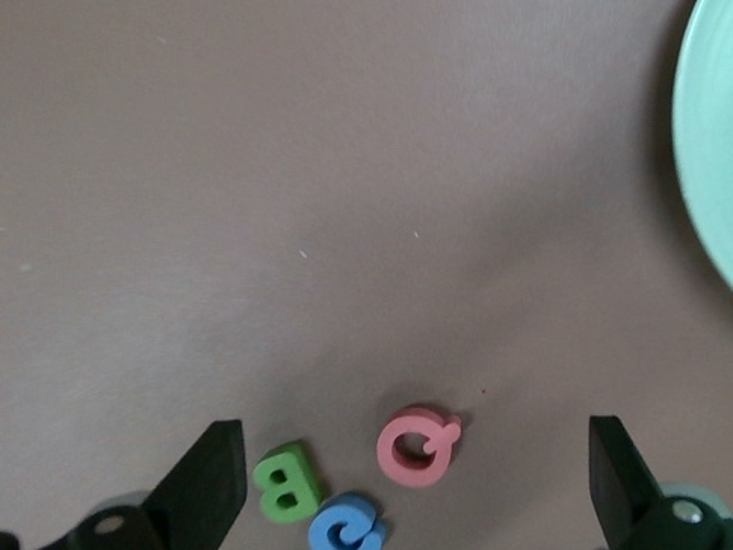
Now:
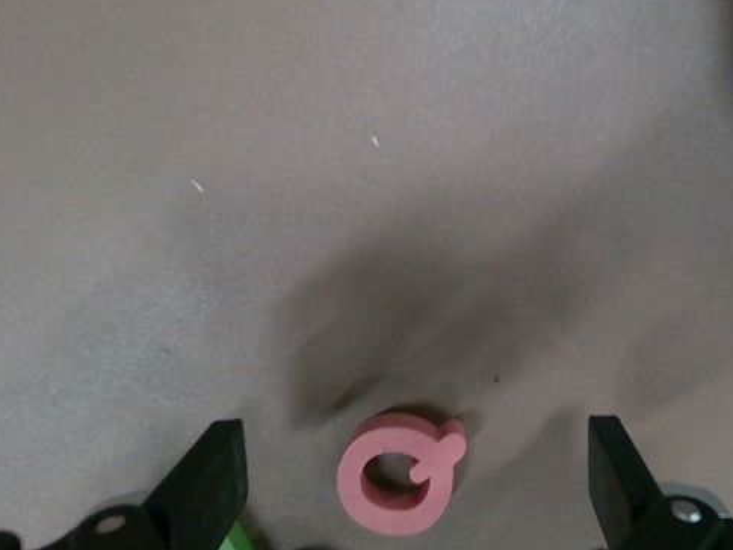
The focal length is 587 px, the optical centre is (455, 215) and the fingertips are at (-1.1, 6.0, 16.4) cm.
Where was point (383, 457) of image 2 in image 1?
[406, 434]
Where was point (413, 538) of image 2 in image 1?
[423, 490]
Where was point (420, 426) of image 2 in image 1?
[432, 417]
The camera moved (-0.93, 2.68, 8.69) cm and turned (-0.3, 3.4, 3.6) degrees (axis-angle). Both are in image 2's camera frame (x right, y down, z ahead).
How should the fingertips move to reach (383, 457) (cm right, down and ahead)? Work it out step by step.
Match in image 1: (406, 434)
Lens distortion: small, but the point shifts too little to triangulate reliably
Depth ≈ 16.9 cm
Right of the camera = (x - centre x) × depth / focal length = (383 - 455) × 16.9 / 587 = -2.1 cm
Down from the camera = (y - centre y) × depth / focal length = (457 - 215) × 16.9 / 587 = 7.0 cm
From the fingertips = (right, down, depth) - fingertips = (-2.1, 7.0, 16.9) - (-1.1, 6.0, 16.4) = (-1.0, 1.0, 0.5) cm
Between the fingers? maybe
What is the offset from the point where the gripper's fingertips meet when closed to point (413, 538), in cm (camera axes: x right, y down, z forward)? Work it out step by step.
Match in image 1: (423, 490)
Lens distortion: small
Corrected for the turn = (423, 490) rotated by (0.3, -3.4, -3.6) degrees = (405, 490)
Disparity in y = 490 - 538 = -48 px
Pixels from centre = 490 - 215 = 275 px
Depth = (focal length × move down - pixels from centre × move ahead) / disparity = (587 × 2.68 - 275 × 8.69) / (-48) = (1573.16 - 2389.75) / (-48) = -816.59 / (-48) = 17.0 cm
Right of the camera = (x - centre x) × depth / focal length = (413 - 455) × 17.0 / 587 = -1.2 cm
Down from the camera = (y - centre y) × depth / focal length = (538 - 215) × 17.0 / 587 = 9.4 cm
From the fingertips = (right, down, depth) - fingertips = (-1.2, 9.4, 17.0) - (-1.1, 6.0, 16.4) = (-0.1, 3.4, 0.6) cm
Between the fingers? no
